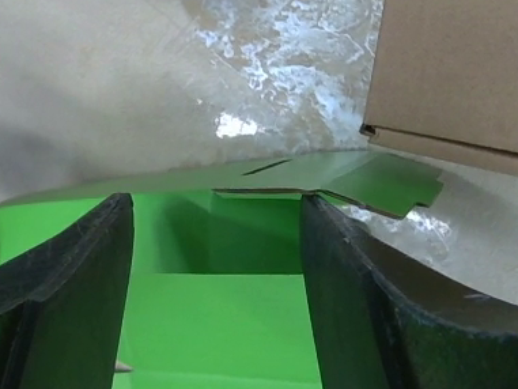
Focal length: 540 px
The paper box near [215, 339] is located 13.5 centimeters from the end effector's fingertips.
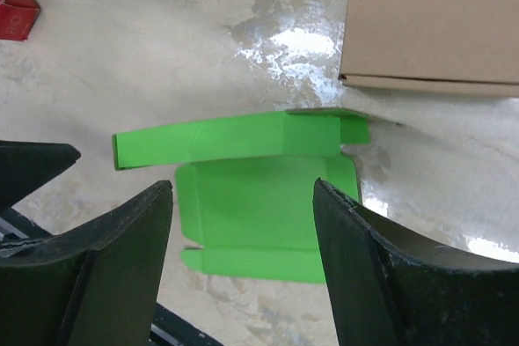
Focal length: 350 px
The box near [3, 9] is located 34.3 centimeters from the end effector's fingertips.
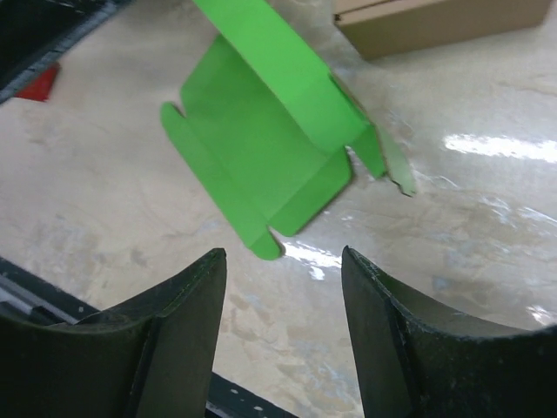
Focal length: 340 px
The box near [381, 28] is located 12.2 centimeters from the end effector's fingertips.
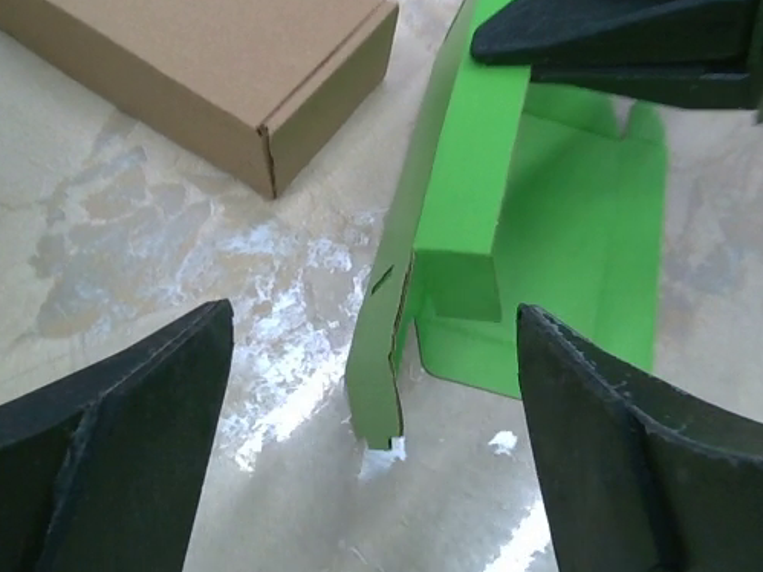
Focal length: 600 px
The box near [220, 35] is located 15.2 centimeters from the end effector's fingertips.
